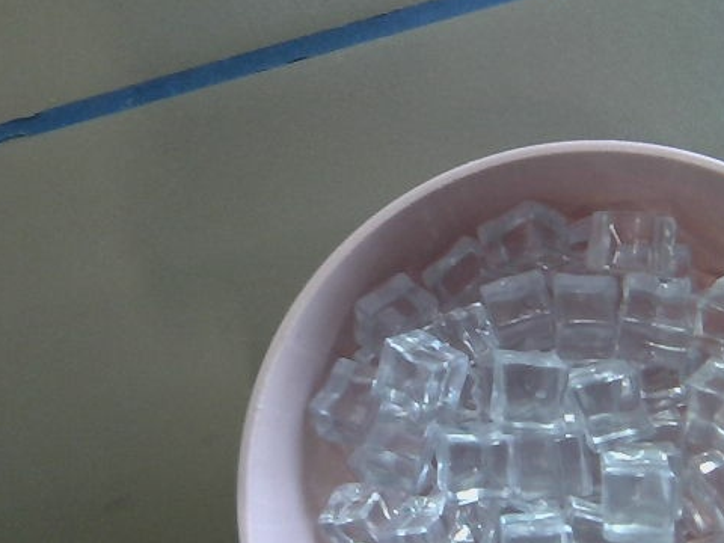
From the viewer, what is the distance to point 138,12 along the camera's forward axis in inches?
12.34

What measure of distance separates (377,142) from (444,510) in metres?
0.153

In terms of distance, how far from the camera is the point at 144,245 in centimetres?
31.0

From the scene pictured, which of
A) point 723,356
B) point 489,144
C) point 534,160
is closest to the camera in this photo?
point 534,160

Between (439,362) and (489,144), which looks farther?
(489,144)

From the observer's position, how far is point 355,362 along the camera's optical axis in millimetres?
254

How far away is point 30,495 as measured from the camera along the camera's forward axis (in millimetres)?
311

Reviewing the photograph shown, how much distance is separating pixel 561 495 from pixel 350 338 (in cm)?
8.9

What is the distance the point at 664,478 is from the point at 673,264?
7.1 centimetres

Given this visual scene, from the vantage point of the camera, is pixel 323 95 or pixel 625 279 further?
pixel 323 95

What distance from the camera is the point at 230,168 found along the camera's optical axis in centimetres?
30.8

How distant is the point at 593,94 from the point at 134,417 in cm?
24.2

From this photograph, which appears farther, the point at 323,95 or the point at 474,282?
the point at 323,95

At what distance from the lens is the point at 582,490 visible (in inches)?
9.07

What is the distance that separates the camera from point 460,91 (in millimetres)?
299

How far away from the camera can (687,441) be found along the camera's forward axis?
23.2cm

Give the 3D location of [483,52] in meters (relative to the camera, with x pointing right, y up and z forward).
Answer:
(0.053, 0.095, 0.299)

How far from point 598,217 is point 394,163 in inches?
3.90

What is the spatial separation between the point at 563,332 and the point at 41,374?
0.224 meters

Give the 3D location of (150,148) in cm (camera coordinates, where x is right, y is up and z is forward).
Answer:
(-9.4, 5.5, 31.1)

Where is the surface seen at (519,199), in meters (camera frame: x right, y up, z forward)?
(0.054, 0.024, 0.235)

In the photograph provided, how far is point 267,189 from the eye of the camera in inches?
12.04

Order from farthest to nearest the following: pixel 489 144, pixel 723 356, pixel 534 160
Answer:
pixel 489 144 → pixel 723 356 → pixel 534 160
